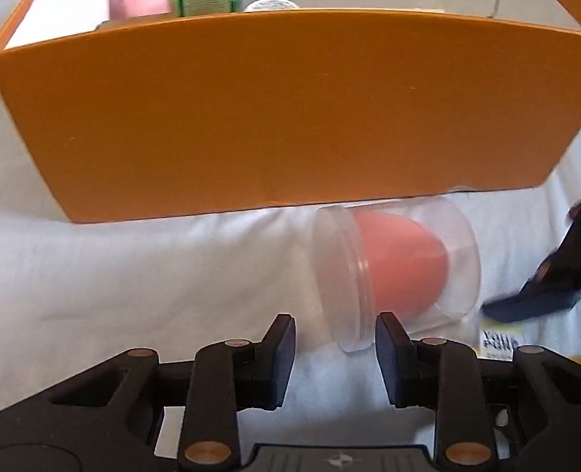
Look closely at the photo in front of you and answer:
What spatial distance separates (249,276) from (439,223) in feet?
0.310

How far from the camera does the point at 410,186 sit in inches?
9.06

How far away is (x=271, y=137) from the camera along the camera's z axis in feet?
0.617

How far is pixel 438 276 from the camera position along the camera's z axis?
0.175m

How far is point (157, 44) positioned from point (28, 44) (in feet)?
0.166

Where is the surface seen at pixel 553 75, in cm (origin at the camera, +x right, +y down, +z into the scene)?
(11.7, -7.2, 16.5)

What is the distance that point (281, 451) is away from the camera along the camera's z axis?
0.064 meters

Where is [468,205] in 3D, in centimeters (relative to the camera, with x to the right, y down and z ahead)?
(10.1, -1.7, 23.9)

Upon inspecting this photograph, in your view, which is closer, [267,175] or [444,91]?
[444,91]

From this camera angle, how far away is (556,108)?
185 mm

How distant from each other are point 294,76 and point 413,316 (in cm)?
10.8

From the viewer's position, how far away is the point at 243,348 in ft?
0.347

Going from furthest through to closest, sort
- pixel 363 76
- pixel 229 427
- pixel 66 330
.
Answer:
1. pixel 66 330
2. pixel 363 76
3. pixel 229 427

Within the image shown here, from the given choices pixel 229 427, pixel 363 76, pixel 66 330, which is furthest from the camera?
pixel 66 330

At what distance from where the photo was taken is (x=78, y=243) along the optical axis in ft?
0.734

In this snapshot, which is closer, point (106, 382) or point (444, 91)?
point (106, 382)

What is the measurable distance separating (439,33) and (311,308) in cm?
13.5

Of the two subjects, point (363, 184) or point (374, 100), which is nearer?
point (374, 100)

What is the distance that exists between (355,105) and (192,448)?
14.8 cm

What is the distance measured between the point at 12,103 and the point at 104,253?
0.317ft

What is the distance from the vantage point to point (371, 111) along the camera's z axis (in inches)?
7.08

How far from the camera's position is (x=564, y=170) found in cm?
25.9

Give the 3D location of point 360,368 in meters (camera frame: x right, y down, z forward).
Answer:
(0.031, 0.061, 0.197)
